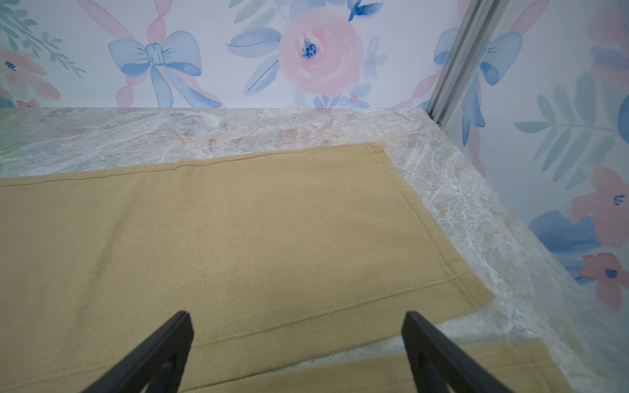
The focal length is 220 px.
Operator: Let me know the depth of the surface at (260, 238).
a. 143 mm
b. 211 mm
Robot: b
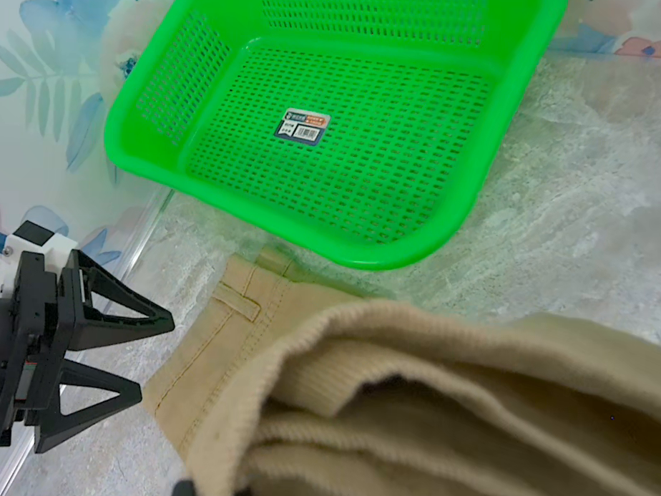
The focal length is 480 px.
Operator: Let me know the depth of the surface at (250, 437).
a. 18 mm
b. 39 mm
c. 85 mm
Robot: c
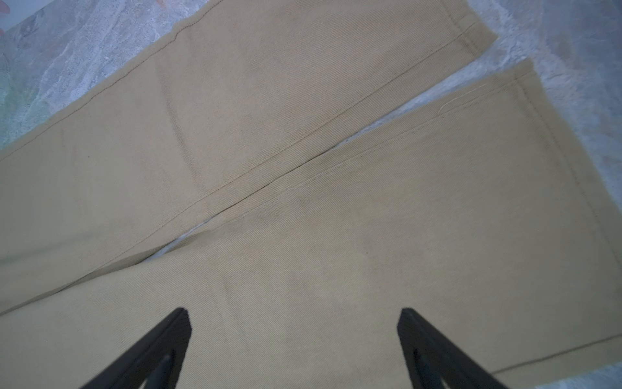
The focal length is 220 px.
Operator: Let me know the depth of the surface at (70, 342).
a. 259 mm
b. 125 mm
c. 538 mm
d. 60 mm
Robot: a
